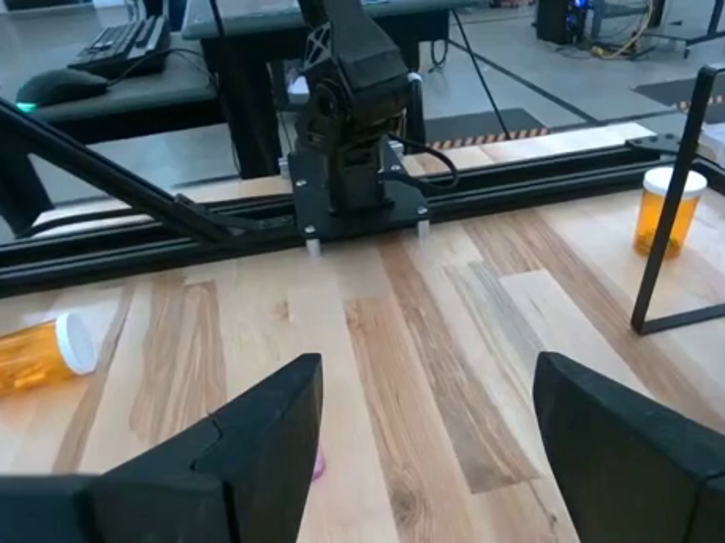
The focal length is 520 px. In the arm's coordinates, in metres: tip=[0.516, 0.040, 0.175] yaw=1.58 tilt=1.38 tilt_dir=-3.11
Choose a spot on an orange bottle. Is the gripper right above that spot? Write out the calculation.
Orange bottle: pixel (45, 355)
Going straight down, the gripper lands: below the picture
Offset right in the picture: about -0.257 m
Offset up in the picture: about 0.187 m
Picture right, in the arm's axes = (cos(yaw), sin(yaw)) = (cos(1.58), sin(1.58)) = (-0.009, 1.000)
Picture up, in the arm's axes = (-sin(yaw), cos(yaw)) = (-1.000, -0.009)
Move = offset right * picture right + offset up * picture up = -0.257 * (-0.009, 1.000) + 0.187 * (-1.000, -0.009) = (-0.185, -0.259) m
Target = tip + move = (0.516, 0.040) + (-0.185, -0.259) = (0.331, -0.219) m
Length of the move = sqrt((-0.185)^2 + (-0.259)^2) = 0.318 m
Lined up (within 0.02 m)? 0.318 >= 0.02, so no
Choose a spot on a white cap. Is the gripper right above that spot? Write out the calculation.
White cap: pixel (76, 345)
Going straight down, the gripper lands: below the picture
Offset right in the picture: about -0.242 m
Offset up in the picture: about 0.199 m
Picture right, in the arm's axes = (cos(yaw), sin(yaw)) = (cos(1.58), sin(1.58)) = (-0.009, 1.000)
Picture up, in the arm's axes = (-sin(yaw), cos(yaw)) = (-1.000, -0.009)
Move = offset right * picture right + offset up * picture up = -0.242 * (-0.009, 1.000) + 0.199 * (-1.000, -0.009) = (-0.197, -0.244) m
Target = tip + move = (0.516, 0.040) + (-0.197, -0.244) = (0.319, -0.204) m
Length of the move = sqrt((-0.197)^2 + (-0.244)^2) = 0.314 m
Lined up (within 0.02 m)? 0.314 >= 0.02, so no
